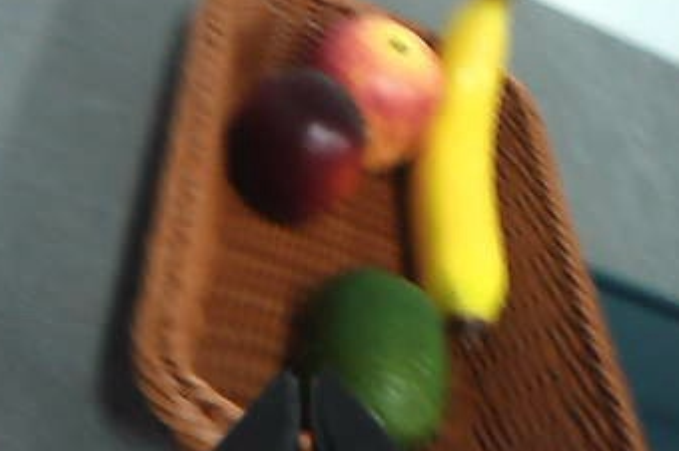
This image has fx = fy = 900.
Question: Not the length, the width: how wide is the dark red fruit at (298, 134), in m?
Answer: 0.063 m or so.

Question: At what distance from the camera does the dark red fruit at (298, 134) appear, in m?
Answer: Estimated at 0.377 m.

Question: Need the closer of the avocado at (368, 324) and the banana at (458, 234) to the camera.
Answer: The avocado, it seems.

